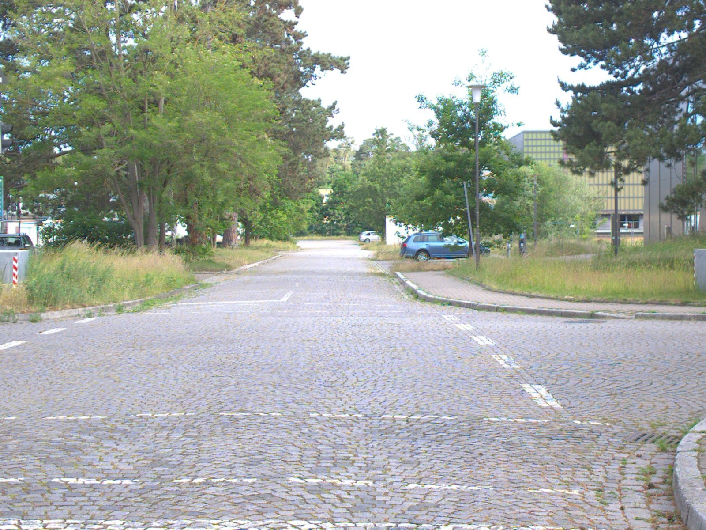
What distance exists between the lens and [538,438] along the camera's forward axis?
443 inches

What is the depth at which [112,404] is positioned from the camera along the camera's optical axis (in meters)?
12.9

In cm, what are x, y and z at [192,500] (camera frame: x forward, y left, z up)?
(853, 91, -132)

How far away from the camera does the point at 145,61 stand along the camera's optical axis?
63957 millimetres

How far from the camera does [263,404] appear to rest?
12.8 m

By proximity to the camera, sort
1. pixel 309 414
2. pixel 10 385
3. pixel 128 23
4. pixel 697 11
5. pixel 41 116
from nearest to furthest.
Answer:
pixel 309 414 → pixel 10 385 → pixel 697 11 → pixel 128 23 → pixel 41 116

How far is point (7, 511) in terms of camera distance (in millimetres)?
8202

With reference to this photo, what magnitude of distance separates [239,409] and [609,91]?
34.4 m

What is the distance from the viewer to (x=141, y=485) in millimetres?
9107

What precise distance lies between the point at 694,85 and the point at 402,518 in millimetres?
36945

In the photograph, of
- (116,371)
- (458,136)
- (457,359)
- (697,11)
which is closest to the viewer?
(116,371)

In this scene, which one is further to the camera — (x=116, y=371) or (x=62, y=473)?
(x=116, y=371)

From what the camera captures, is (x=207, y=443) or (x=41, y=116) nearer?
(x=207, y=443)

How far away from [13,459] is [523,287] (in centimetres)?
2460

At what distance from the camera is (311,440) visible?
10.9 metres

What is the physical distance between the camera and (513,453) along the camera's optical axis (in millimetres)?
10602

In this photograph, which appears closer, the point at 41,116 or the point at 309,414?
the point at 309,414

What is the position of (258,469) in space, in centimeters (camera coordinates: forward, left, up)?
(955, 60, -128)

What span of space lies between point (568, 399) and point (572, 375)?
5.75 ft

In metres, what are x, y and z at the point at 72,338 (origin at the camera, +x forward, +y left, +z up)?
(21.08, 3.90, -1.01)

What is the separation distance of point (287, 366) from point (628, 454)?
6108 mm

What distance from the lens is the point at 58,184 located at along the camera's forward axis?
191 ft

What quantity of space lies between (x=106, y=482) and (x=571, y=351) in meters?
10.0
